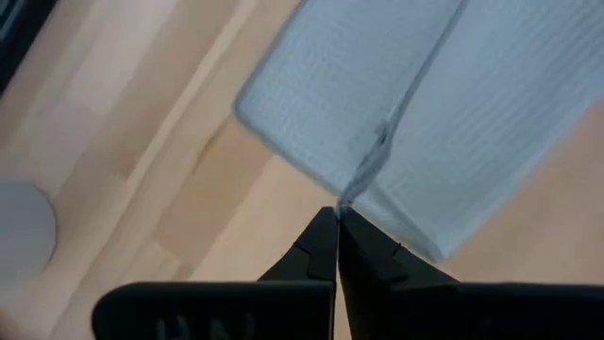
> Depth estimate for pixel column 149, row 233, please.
10.1 inches.
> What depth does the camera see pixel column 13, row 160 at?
10.9 inches.
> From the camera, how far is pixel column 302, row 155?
9.4 inches.
